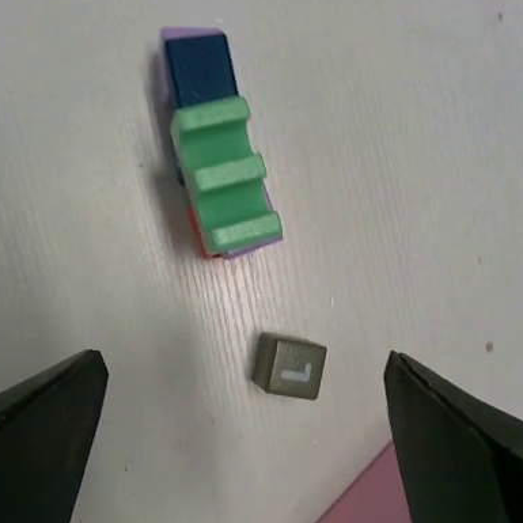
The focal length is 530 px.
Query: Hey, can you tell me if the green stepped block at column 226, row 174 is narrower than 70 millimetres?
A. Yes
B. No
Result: A
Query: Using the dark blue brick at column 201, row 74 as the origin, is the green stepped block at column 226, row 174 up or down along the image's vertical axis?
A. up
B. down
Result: B
